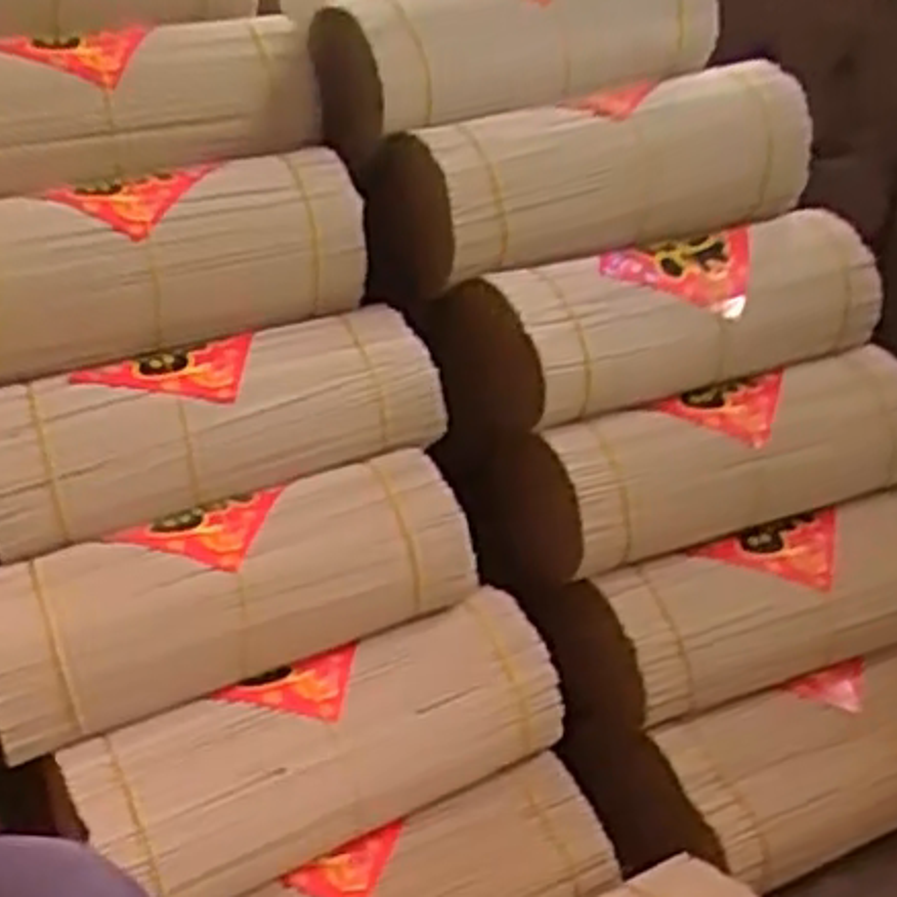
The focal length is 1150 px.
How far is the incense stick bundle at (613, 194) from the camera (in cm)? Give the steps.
Opposite edges: (367, 224), (813, 133)
Physical span ≈ 36.6 cm
Span in the image = √((813 − 367)² + (224 − 133)²) = 455 px
Depth = focal length × physical span / span in the image = 1150 × 36.6 / 455 = 92.5 cm
